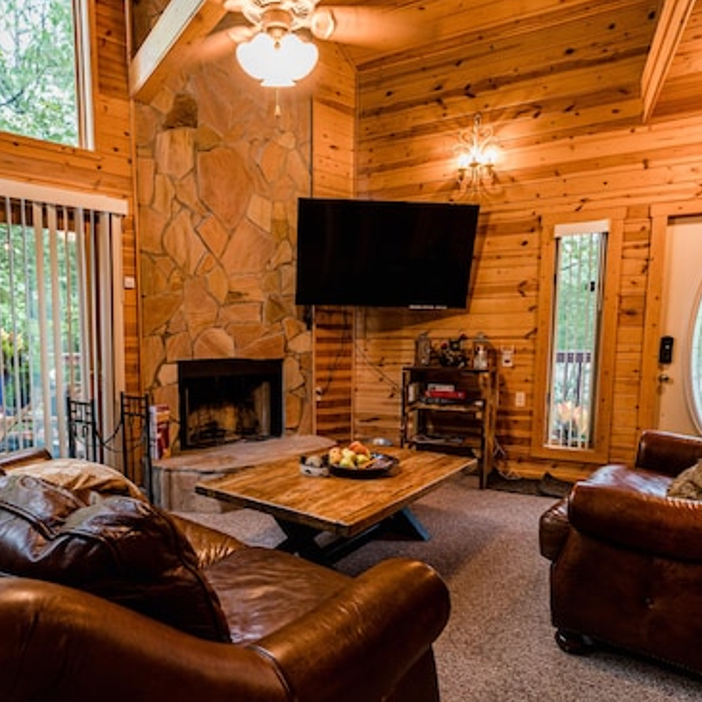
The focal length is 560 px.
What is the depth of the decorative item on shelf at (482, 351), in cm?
471.9
